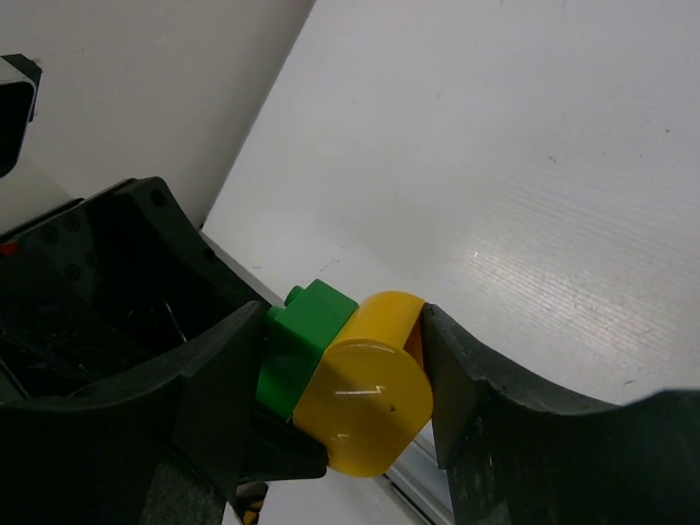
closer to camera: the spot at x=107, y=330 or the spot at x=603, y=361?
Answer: The spot at x=107, y=330
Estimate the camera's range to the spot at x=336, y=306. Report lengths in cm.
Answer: 15.4 cm
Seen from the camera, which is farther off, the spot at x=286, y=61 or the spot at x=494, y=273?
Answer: The spot at x=286, y=61
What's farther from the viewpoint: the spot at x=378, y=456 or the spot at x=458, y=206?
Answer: The spot at x=458, y=206
